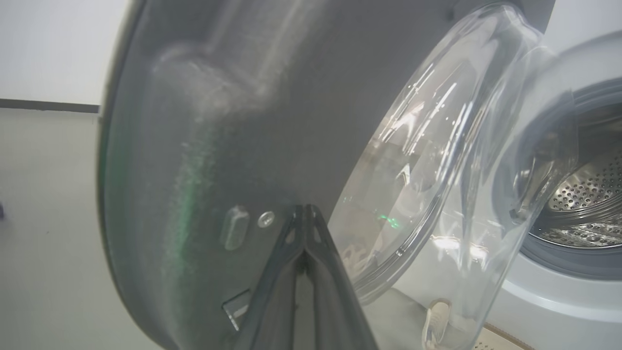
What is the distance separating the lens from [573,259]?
1.268 feet

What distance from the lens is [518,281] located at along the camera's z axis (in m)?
0.431

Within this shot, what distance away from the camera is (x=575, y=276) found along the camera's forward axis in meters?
0.386

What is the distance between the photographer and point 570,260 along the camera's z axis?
0.389m

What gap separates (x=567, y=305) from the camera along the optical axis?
396 mm

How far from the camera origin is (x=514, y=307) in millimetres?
446
